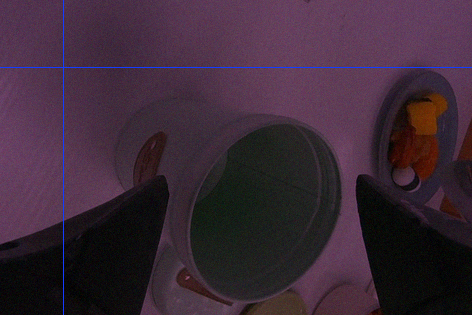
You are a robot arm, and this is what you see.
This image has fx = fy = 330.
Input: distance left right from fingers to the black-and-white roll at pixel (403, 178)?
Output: Right by 20.8 cm.
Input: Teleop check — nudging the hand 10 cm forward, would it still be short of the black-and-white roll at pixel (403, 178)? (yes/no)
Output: Yes.
